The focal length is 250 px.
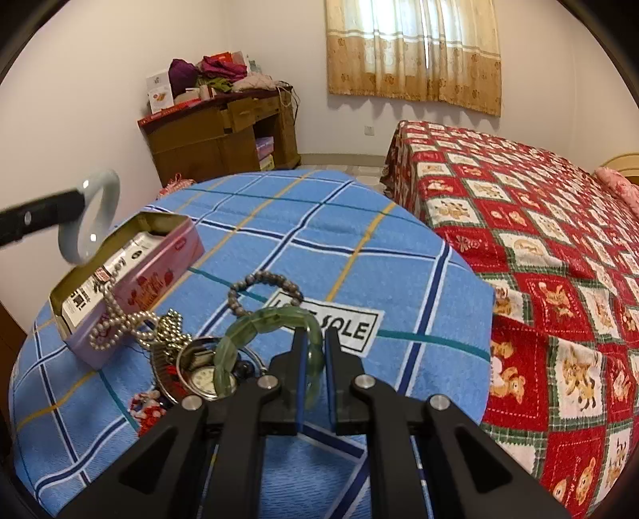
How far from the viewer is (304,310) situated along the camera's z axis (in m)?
0.127

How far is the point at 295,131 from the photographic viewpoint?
200.9cm

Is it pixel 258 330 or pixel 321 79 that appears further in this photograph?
pixel 321 79

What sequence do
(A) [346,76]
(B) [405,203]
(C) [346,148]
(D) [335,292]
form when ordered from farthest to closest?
(C) [346,148]
(A) [346,76]
(B) [405,203]
(D) [335,292]

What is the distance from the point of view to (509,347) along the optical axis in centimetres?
14.5

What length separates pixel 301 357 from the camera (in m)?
0.094

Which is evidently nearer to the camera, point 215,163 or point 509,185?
point 509,185

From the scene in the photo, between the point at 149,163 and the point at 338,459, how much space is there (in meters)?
1.660

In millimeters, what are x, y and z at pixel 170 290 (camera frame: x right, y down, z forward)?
(-151, 19, 231)

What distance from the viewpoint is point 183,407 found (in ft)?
0.200

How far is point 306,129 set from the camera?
1.988 meters

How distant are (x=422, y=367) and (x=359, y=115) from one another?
2206mm

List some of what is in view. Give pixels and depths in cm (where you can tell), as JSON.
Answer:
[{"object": "pocket watch", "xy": [204, 375], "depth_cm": 14.4}, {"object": "pale bangle", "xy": [90, 218]}, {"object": "green bangle", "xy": [264, 339]}, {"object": "pearl strand", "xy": [120, 323]}, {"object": "table", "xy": [320, 240], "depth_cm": 25.3}]

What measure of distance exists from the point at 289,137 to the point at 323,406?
2136 millimetres

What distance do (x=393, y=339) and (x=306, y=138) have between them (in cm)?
230.7

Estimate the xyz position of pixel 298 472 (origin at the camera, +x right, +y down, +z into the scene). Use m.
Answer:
(-0.007, 0.105, 0.096)

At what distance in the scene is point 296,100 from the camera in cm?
178.7

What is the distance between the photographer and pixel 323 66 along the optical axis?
1515 millimetres
